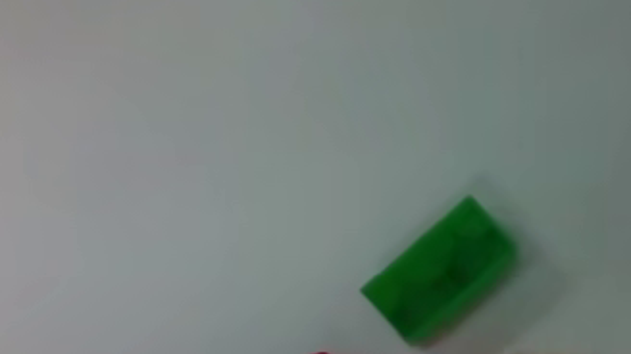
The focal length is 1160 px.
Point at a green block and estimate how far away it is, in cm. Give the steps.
Location: (460, 258)
Endpoints: (388, 323), (498, 226)
Size in pixels = √((498 - 388)² + (323 - 226)²) = 147 px
Real size ≈ 3.2 cm
Depth = focal length · real size / size in pixels = 1160 · 3.2 / 147 = 25.3 cm
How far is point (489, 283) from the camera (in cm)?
25.7
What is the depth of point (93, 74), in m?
0.28
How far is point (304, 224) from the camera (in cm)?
26.6
